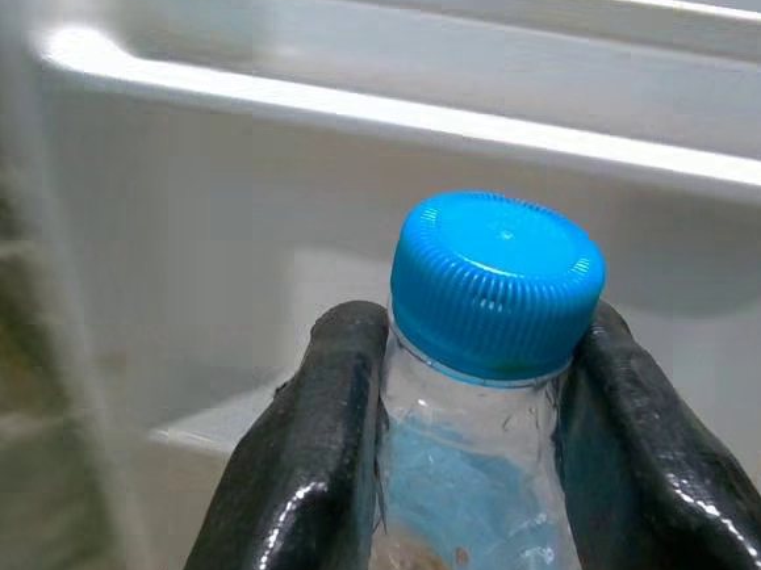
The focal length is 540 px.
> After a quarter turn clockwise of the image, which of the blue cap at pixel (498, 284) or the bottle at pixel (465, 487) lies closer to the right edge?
The blue cap.
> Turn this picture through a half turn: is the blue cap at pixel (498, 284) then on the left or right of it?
Left.
